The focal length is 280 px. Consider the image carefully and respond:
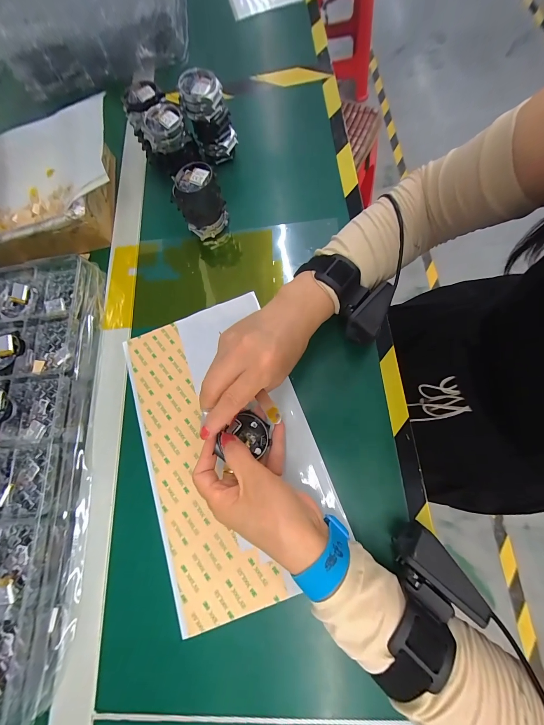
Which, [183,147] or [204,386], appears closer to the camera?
[204,386]

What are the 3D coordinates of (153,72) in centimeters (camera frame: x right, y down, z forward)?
(-20.8, -50.9, 49.7)

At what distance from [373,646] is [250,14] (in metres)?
0.86

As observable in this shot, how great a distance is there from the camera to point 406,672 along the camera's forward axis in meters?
0.17

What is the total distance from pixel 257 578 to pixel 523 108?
416 millimetres

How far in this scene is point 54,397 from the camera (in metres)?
0.30

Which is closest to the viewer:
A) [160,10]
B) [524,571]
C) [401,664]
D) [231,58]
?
[401,664]

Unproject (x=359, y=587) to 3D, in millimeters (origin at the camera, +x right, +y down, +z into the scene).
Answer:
(58, 149, 187)

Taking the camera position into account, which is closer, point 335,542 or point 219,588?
point 335,542

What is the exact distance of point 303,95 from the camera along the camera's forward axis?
475 millimetres

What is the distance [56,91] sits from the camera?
0.50m

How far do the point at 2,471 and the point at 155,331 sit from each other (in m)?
0.20

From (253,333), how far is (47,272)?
1.024ft

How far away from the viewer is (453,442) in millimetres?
363

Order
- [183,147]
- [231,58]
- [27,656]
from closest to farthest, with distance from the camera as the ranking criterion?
[27,656] < [183,147] < [231,58]

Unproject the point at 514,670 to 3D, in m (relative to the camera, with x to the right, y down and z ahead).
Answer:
(0.159, 0.202, 0.185)

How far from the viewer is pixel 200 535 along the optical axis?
0.878ft

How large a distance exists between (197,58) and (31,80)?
0.36 meters

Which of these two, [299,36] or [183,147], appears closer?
[183,147]

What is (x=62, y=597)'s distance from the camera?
25.9 cm

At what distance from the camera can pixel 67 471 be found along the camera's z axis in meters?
0.29

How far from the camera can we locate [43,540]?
0.27 meters

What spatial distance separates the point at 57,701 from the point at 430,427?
1.529ft
